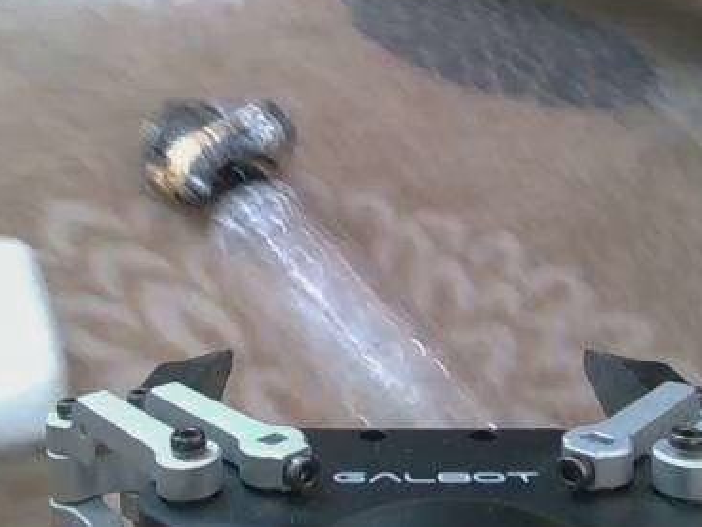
sensor-to-wrapper located at (215, 149) distance	456 mm
which farther pixel (664, 181) or pixel (33, 120)	Pixel (664, 181)
closest to lens, pixel (103, 31) or pixel (409, 335)	Pixel (409, 335)
dist pixel (409, 335) to the wrapper located at (215, 149)	165 mm
pixel (240, 328) z-depth	388 mm
depth at pixel (634, 158)	632 mm
range to pixel (65, 48)	595 mm
